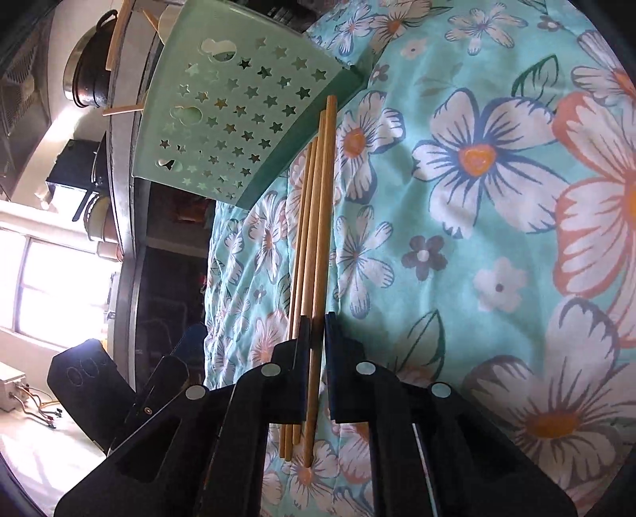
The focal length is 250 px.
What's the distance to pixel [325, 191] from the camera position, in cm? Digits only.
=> 13.3
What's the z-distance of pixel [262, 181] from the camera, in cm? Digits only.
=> 21.9
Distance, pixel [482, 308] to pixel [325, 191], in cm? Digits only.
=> 10.0
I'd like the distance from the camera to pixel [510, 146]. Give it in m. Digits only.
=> 0.057
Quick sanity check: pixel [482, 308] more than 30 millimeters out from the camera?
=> Yes
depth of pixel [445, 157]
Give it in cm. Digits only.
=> 8.1
